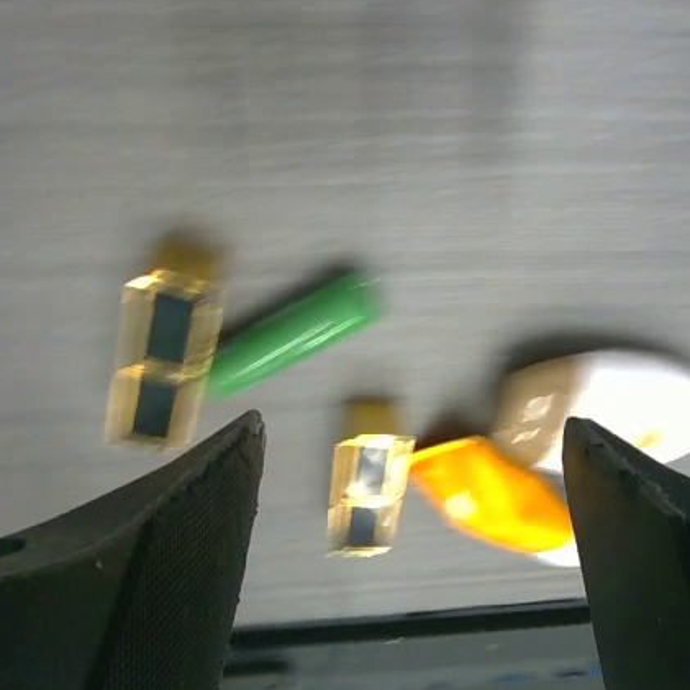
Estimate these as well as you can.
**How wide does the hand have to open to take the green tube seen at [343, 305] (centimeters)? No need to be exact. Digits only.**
2

